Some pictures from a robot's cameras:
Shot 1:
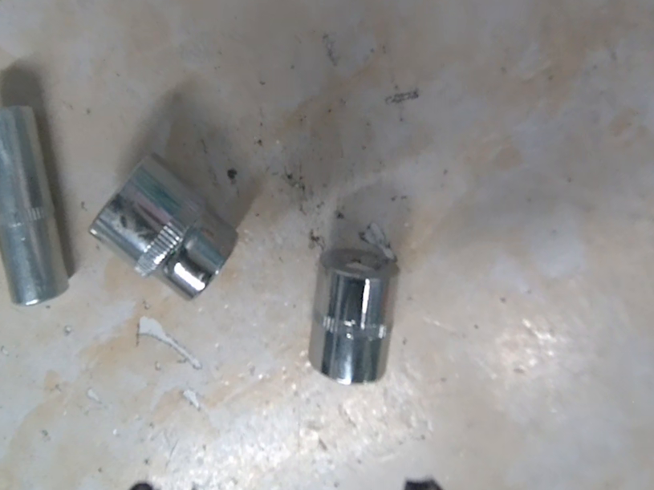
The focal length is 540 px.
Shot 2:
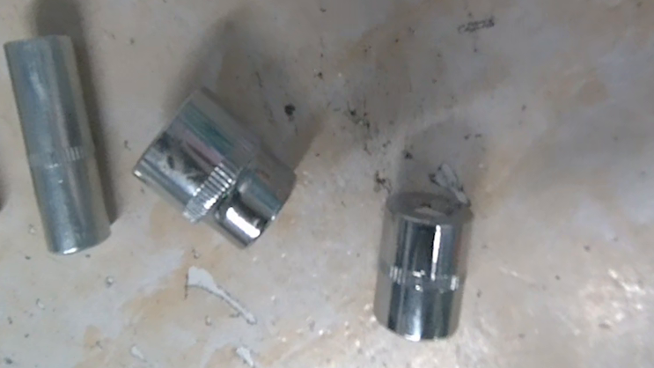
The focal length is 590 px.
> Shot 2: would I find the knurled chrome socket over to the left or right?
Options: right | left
left
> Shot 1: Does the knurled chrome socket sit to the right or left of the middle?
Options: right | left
left
